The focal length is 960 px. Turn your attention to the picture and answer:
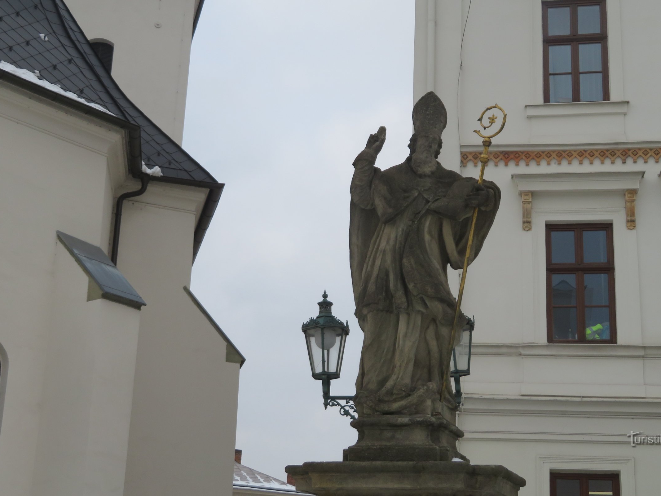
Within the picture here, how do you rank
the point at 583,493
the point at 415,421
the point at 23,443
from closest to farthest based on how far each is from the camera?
the point at 415,421, the point at 23,443, the point at 583,493

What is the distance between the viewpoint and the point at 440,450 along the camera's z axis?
16.7 feet

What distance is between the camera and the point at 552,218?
13.6 m

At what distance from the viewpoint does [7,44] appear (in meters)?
12.1

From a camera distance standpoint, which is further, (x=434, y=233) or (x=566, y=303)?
(x=566, y=303)

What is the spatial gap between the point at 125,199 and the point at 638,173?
289 inches

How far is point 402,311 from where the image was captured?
219 inches

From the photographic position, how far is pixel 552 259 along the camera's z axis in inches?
533

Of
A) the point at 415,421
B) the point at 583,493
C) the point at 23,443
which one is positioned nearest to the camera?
the point at 415,421

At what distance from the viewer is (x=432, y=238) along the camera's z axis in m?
5.71

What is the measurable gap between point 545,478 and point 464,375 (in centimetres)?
351

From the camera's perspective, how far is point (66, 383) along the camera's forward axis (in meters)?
10.4

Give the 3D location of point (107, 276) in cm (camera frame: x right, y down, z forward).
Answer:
(-257, 33, 1105)

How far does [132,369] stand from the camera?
10703 millimetres

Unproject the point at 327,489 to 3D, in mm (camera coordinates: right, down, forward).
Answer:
(-18, 1289, 5117)

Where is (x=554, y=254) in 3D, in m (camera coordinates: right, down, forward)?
(3.16, 0.09, 13.56)

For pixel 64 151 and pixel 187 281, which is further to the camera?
pixel 187 281

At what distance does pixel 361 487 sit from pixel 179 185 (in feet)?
32.9

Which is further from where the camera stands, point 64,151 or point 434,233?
point 64,151

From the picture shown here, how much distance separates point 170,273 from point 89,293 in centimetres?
340

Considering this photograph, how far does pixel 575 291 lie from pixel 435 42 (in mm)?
4361

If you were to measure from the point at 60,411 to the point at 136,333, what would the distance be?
119cm

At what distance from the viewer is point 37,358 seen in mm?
10671
